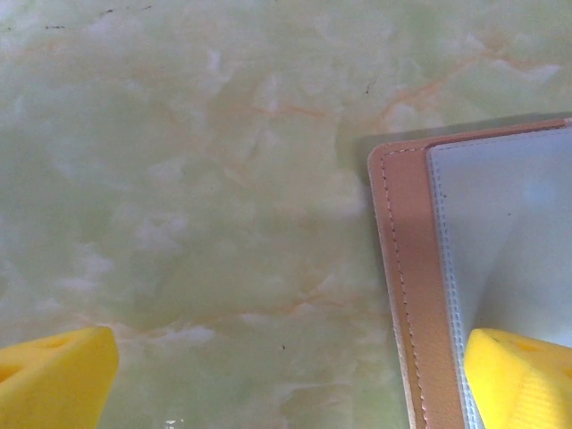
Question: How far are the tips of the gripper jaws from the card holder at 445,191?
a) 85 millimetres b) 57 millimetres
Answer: b

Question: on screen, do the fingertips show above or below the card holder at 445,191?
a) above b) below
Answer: b

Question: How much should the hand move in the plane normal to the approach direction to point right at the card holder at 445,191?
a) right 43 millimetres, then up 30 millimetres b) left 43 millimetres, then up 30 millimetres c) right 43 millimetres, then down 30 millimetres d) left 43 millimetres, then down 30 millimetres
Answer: a

